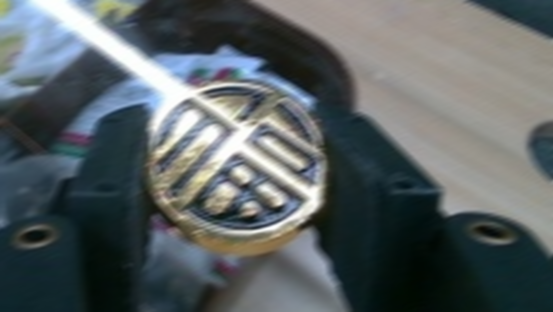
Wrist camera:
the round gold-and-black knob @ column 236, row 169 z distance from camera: 0.090 m
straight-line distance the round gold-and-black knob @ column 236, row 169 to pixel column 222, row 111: 0.012 m
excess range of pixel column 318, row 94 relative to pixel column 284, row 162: 0.169 m
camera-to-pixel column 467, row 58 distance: 0.356 m
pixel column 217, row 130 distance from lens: 0.094 m
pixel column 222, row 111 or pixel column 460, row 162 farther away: pixel column 460, row 162
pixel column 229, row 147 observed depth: 0.092 m
